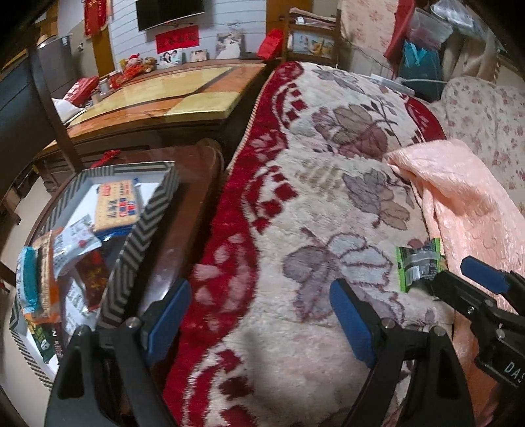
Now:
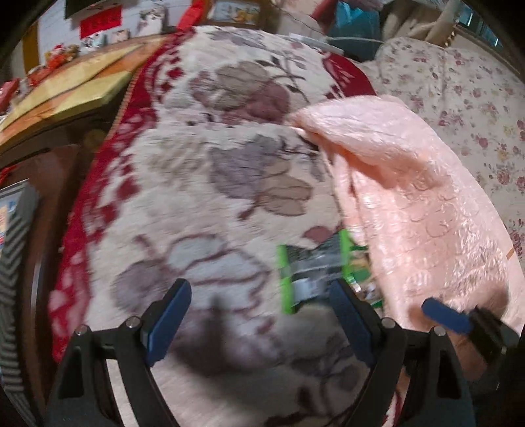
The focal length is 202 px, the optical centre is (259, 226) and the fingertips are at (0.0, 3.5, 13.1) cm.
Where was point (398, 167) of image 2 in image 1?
[466, 199]
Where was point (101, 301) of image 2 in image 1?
[270, 273]
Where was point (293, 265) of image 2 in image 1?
[407, 259]
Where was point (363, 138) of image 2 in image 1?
[444, 177]
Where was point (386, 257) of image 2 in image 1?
[458, 262]
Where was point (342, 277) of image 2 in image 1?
[436, 266]
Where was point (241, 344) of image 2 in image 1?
[383, 305]
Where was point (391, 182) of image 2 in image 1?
[461, 210]
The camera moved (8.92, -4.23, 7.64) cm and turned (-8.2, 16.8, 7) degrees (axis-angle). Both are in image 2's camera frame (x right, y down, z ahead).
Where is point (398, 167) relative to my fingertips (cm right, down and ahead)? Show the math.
Match in image 1: (466, 199)
Lens distortion: too large to triangulate
Estimated depth ≈ 17.7 cm
Right of the camera ≈ 15.3 cm
Down from the camera ≈ -6.5 cm
From the fingertips = (right, down, depth) − fingertips = (15.3, -6.5, 17.7) − (0.0, 3.5, 13.1) = (15.3, -10.0, 4.6) cm
Between the fingers? no
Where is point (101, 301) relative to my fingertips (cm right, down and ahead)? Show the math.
Match in image 1: (270, 273)
Lens distortion: too large to triangulate
Estimated depth ≈ 12.2 cm
Right of the camera ≈ -13.3 cm
Down from the camera ≈ 6.2 cm
From the fingertips = (right, down, depth) − fingertips = (-13.3, 6.2, 12.2) − (0.0, 3.5, 13.1) = (-13.3, 2.7, -0.9) cm
Between the fingers? no
